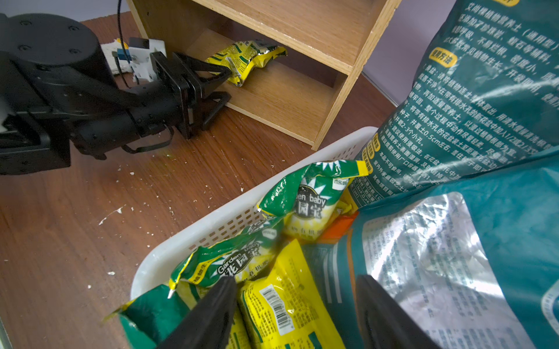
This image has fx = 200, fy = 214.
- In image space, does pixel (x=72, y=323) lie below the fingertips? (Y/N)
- Y
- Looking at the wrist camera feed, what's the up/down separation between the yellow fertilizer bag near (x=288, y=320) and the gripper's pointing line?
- 8.5 centimetres down
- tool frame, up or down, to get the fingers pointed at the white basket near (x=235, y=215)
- down
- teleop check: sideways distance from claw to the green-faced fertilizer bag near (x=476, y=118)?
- 14.7 centimetres to the right
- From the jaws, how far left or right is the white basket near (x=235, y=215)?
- 5.3 centimetres to the left
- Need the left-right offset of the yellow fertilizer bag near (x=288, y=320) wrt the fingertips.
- 0.4 centimetres to the right
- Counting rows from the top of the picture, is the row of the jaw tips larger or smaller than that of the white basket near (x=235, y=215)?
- larger
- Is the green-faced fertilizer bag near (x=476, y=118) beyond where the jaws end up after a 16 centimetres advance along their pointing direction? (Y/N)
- N
